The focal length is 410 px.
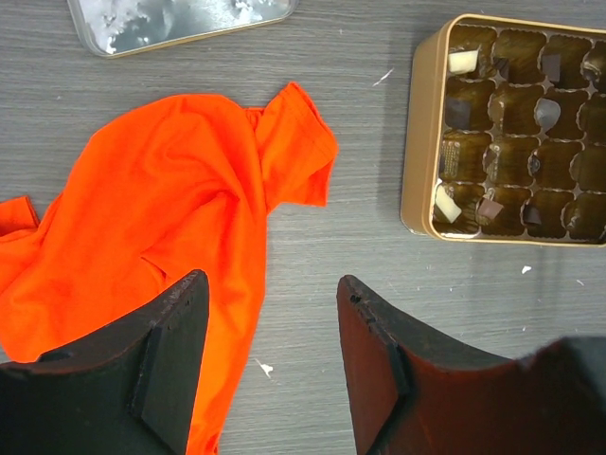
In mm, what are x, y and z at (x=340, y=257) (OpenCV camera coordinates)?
(35, 28, 391)

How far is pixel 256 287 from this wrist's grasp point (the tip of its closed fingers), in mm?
193

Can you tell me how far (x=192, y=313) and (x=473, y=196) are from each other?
1.020 ft

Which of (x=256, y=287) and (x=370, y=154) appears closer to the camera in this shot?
(x=256, y=287)

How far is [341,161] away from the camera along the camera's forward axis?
1.251ft

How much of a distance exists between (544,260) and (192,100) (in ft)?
1.243

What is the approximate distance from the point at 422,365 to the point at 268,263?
1.052ft

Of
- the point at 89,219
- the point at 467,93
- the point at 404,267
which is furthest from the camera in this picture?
the point at 404,267

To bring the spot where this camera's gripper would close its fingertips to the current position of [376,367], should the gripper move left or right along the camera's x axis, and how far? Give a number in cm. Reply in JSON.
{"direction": "right", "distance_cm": 2.7}

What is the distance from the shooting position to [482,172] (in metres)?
0.357

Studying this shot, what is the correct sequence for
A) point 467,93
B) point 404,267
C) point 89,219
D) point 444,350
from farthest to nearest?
point 404,267, point 467,93, point 89,219, point 444,350

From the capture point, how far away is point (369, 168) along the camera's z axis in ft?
1.270

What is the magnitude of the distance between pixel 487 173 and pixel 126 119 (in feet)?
0.997

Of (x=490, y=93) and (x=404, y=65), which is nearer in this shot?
(x=490, y=93)

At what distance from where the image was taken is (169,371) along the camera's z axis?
9.3cm

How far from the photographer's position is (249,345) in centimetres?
36.9

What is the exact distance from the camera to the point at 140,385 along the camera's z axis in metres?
0.074

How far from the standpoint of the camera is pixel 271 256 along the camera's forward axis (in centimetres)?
37.9

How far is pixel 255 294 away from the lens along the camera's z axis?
338 mm

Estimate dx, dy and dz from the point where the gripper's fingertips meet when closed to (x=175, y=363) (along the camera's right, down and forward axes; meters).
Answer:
(-0.020, 0.014, -0.051)

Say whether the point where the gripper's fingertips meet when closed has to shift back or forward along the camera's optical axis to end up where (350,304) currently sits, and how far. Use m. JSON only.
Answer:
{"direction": "back", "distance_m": 0.033}

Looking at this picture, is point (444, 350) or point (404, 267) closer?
point (444, 350)

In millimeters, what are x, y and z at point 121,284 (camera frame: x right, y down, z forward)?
(-157, 49, 343)

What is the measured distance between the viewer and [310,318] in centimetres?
39.2

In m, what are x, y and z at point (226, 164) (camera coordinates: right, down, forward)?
(-0.062, -0.051, 0.328)

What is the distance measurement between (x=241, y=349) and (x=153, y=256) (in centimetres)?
10.5

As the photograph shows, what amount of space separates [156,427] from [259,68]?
0.330 m
